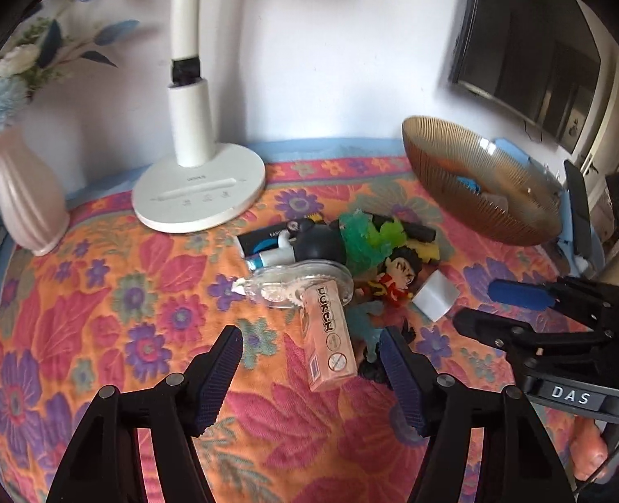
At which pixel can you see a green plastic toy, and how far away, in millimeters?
(370,243), 184 millimeters

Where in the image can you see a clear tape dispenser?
[296,284]

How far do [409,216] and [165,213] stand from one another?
0.829 feet

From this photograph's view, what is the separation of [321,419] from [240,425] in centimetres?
4.9

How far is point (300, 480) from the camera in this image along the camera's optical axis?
0.100m

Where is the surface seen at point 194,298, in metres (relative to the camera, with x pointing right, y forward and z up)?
(-0.087, 0.173, -0.035)

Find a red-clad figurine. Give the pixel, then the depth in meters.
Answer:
(397, 275), 0.181 meters

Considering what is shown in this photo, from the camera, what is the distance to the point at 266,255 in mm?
175

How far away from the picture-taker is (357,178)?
0.976ft

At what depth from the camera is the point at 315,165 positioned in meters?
0.303

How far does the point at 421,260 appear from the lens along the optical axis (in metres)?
0.216

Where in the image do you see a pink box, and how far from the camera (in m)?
[329,339], 0.121 m

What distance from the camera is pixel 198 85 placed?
0.195 meters

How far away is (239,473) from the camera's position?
9.9cm

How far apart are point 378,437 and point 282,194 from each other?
0.238 metres

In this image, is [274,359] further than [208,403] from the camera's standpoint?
Yes

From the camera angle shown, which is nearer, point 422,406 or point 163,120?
point 422,406

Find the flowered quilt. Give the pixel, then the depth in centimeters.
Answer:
(108, 318), 14.8 centimeters

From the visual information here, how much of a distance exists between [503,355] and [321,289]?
0.182m

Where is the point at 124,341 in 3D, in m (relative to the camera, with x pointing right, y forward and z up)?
(-0.137, 0.140, -0.064)

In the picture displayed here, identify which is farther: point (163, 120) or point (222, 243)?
point (163, 120)

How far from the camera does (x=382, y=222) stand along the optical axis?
205mm
